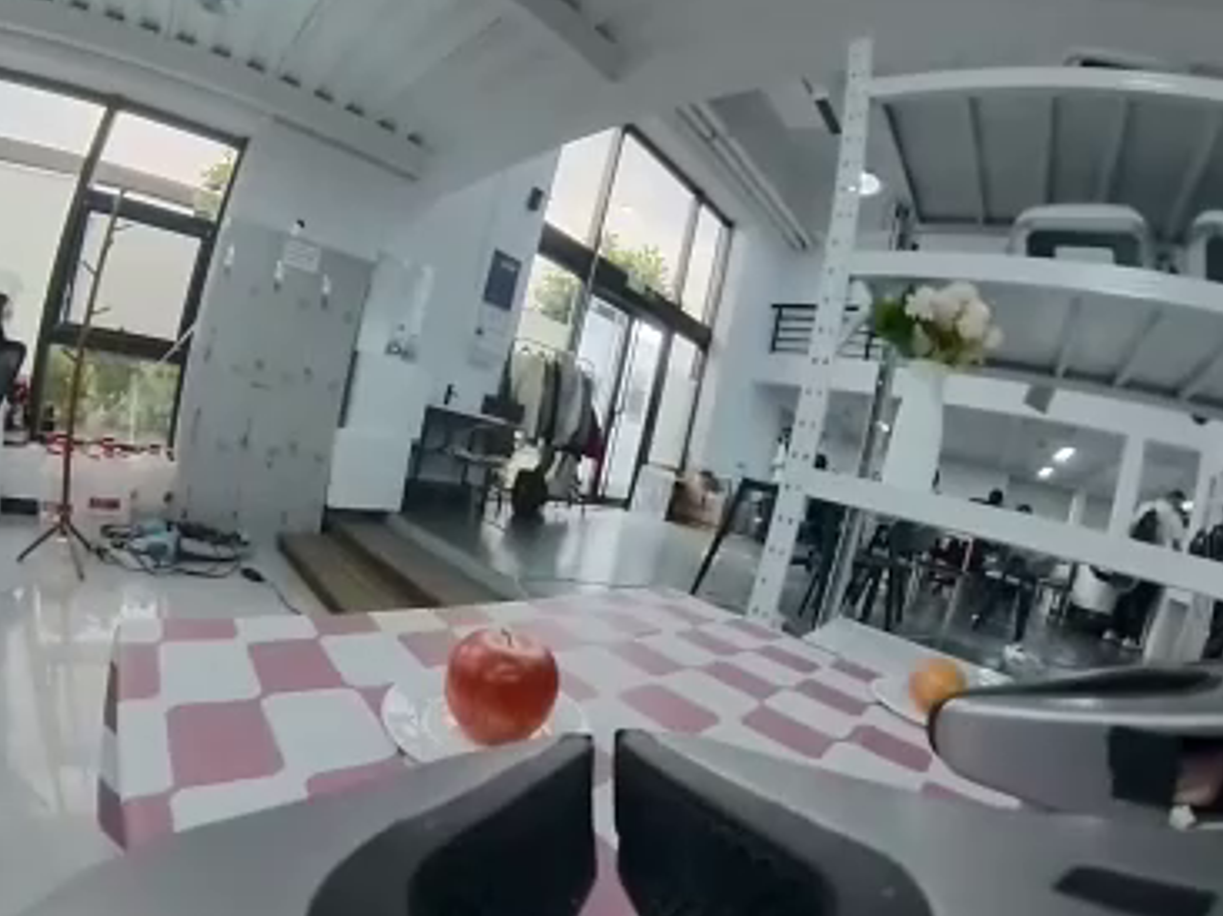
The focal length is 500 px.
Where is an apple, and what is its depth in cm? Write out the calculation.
Pixel: (502, 680)
Edges: (446, 685), (559, 685)
Apparent size = 559 - 446 = 113 px
True size ~ 7.7 cm
Distance = focal length * true size / apparent size = 500 * 7.7 / 113 = 34.1 cm
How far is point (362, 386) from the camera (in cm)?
289.7
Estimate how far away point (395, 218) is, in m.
3.113
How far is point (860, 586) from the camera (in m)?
3.116
